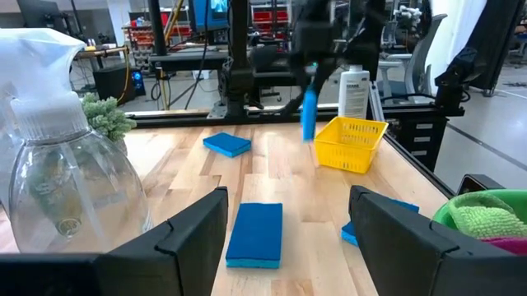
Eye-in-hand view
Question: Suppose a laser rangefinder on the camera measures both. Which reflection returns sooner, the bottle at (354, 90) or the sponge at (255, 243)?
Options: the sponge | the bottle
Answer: the sponge

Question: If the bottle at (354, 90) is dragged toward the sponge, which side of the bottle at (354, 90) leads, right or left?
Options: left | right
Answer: left

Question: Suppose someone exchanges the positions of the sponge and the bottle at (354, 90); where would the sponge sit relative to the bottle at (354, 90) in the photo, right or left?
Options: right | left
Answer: right

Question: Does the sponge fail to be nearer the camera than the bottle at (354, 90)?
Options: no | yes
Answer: no

